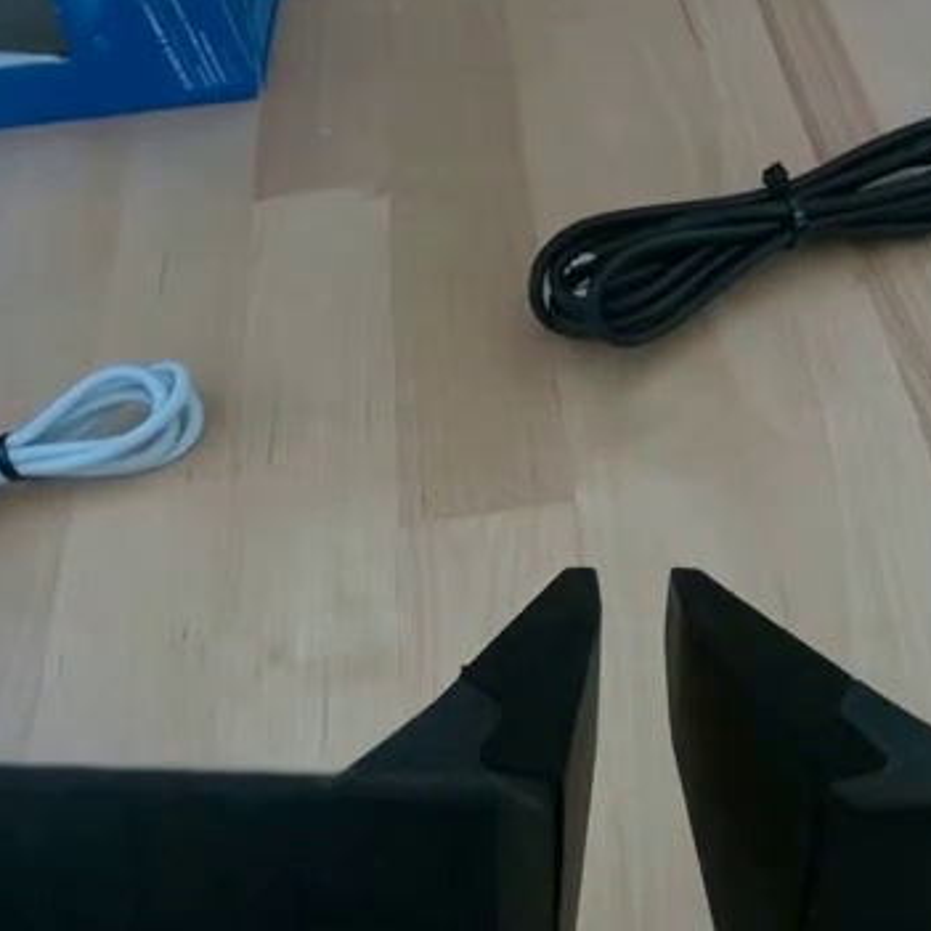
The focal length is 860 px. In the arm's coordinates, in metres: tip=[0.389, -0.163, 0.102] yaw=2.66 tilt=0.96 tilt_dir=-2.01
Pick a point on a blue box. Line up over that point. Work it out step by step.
Blue box: pixel (17, 41)
Where the gripper would land: (626, 815)
Gap right in the image ≈ -0.209 m
Gap up in the image ≈ 0.257 m
Image right, in the arm's axes = (cos(yaw), sin(yaw)) = (cos(2.66), sin(2.66)) = (-0.886, 0.463)
Image up, in the arm's axes = (-sin(yaw), cos(yaw)) = (-0.463, -0.886)
Move = gap right × image right + gap up × image up = -0.209 × (-0.886, 0.463) + 0.257 × (-0.463, -0.886) = (0.066, -0.324) m
Goal = tip + move = (0.389, -0.163) + (0.066, -0.324) = (0.455, -0.487) m
Length of the move = √(0.066² + (-0.324)²) = 0.331 m
Lined up before moving (within 0.02 m)? 0.331 ≥ 0.02, so no
